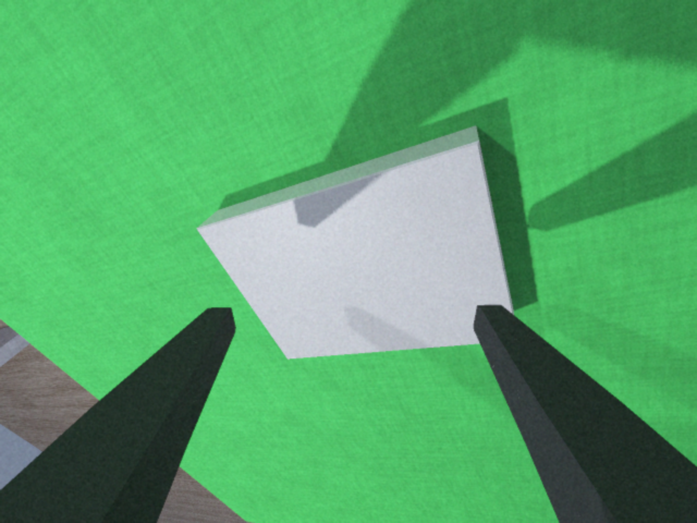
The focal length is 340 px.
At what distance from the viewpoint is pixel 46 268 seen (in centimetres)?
27.1

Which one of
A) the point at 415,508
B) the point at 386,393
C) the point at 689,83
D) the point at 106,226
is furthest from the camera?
the point at 415,508

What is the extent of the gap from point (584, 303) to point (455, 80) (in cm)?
12.7

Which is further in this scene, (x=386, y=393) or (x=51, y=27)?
(x=386, y=393)

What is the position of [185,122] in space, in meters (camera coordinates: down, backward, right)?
(-0.068, -0.167, -0.080)

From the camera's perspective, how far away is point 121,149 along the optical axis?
0.610 ft

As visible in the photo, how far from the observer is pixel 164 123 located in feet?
0.559

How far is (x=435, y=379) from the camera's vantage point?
236 millimetres

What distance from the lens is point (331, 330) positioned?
198 mm

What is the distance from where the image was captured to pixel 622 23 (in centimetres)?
11.0

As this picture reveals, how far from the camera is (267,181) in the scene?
6.91 inches

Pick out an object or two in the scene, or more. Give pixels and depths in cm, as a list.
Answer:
- box (370, 253): 16.0 cm

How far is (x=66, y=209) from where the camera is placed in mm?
225

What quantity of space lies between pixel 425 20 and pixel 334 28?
1.32 inches

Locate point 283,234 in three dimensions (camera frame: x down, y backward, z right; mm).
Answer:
(-13, -166, -32)

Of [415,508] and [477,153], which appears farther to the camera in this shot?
[415,508]

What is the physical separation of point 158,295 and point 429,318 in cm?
20.1

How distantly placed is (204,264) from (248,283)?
5.1 cm
